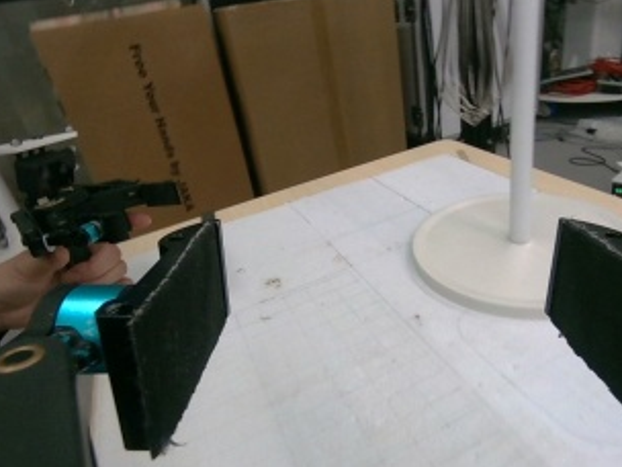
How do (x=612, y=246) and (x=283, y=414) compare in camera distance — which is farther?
(x=283, y=414)

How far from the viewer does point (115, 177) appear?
1934mm

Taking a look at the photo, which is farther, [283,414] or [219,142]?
[219,142]

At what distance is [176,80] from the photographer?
1.852 metres

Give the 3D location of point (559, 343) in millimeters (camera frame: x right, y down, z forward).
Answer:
(180, 79, 309)

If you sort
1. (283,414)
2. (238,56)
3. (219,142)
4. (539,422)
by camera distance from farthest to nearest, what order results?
(219,142) → (238,56) → (283,414) → (539,422)

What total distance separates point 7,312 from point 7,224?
2114mm

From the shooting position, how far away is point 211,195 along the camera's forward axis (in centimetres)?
210.0

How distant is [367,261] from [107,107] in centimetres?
169.2

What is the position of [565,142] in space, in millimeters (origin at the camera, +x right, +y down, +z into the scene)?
(1300, -465, 2171)

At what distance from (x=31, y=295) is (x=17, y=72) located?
2.445m

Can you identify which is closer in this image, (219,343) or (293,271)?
(219,343)

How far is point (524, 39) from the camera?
337mm

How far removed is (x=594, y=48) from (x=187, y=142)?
231.9 cm

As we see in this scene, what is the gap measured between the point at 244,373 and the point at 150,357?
299 mm

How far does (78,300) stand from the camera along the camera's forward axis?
0.256 ft

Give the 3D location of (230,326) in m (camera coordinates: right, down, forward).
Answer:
(-0.073, 0.084, 0.411)

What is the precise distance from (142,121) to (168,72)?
23.0 cm

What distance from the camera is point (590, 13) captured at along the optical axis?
236.0 centimetres

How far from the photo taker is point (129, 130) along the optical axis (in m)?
1.875

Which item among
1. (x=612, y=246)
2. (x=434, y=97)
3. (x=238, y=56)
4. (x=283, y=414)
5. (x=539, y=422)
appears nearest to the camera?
(x=612, y=246)

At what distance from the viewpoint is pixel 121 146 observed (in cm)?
189.3

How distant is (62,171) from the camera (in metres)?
0.410
